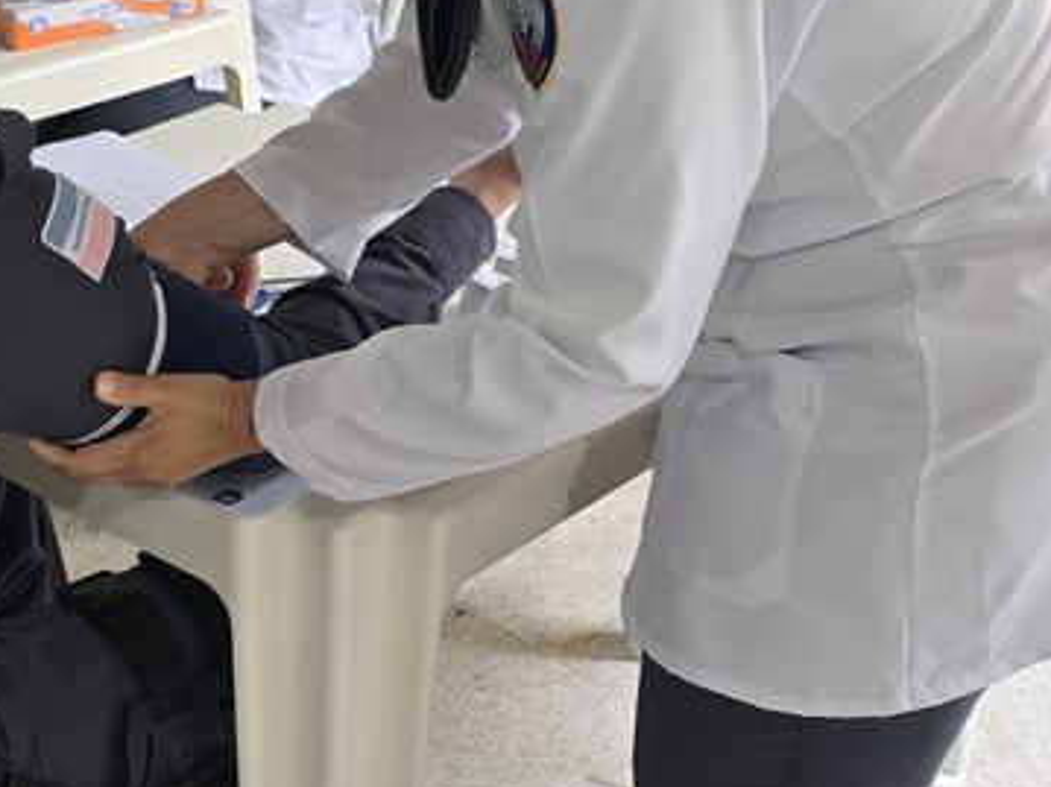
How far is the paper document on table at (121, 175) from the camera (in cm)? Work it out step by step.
Edges: (34, 150), (191, 187)
Actual size ≈ 12.7 cm
Size in pixels = √((191 - 34)² + (187 - 150)²) = 161 px
Focal length ≈ 1980 px
Distance = focal length × actual size / size in pixels = 1980 × 12.7 / 161 = 156.2 cm
